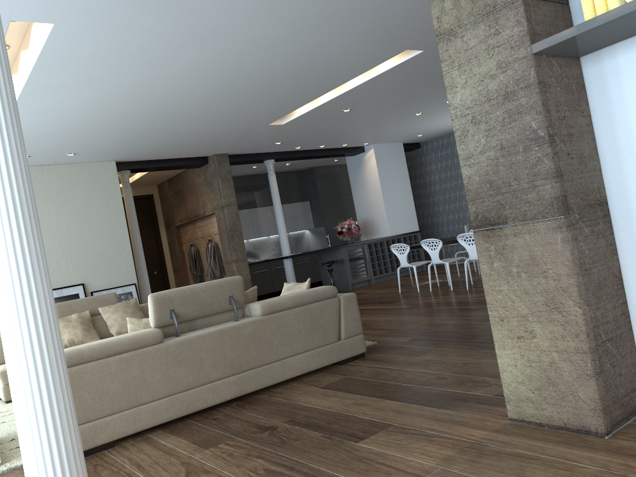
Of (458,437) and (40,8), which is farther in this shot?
(40,8)

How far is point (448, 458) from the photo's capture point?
2629 millimetres

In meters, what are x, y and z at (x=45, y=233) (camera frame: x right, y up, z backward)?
(-4.06, 0.08, -8.42)

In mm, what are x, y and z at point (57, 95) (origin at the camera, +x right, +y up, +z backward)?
(-2580, 1417, -5611)

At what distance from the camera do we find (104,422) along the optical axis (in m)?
3.73

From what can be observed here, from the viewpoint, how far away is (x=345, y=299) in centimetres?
502

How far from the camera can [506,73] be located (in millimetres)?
2654

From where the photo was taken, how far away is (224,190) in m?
10.2

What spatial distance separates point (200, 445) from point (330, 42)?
3.90m

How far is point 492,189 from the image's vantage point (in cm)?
281

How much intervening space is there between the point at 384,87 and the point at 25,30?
14.7ft

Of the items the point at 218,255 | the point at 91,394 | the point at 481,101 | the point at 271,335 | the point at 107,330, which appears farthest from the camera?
the point at 218,255

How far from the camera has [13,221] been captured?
6.02 feet

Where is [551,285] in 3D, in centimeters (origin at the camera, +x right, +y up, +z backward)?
(108, -22, -263)

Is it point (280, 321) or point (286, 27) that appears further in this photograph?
point (286, 27)

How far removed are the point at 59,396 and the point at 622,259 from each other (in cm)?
252

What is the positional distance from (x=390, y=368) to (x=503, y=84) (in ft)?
8.42

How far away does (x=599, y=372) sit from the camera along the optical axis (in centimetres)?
255

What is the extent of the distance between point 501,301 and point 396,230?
9792 mm

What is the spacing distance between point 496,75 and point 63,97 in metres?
4.59

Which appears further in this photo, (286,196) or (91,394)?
(286,196)

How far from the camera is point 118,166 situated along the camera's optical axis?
31.0ft

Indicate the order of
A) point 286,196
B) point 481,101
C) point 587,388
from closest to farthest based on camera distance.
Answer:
point 587,388, point 481,101, point 286,196
